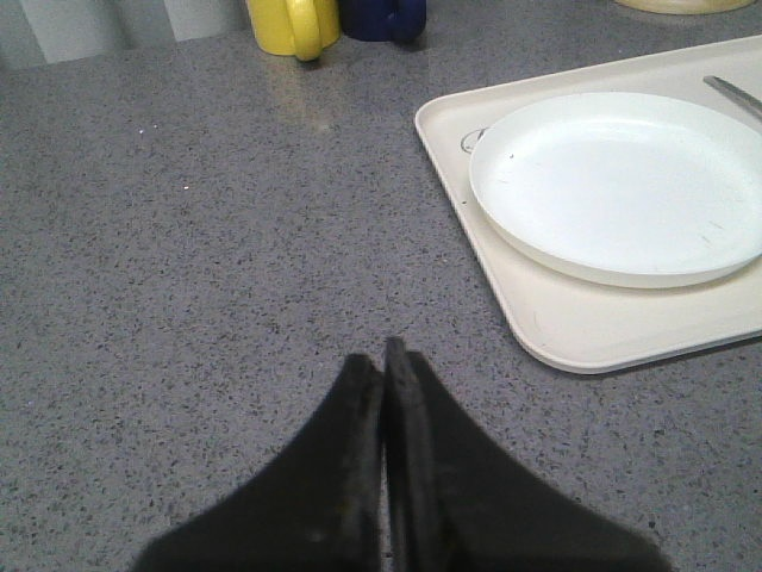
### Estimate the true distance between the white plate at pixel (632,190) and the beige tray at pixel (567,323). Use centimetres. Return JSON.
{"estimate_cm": 12}

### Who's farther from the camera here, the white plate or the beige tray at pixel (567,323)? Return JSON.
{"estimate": "white plate"}

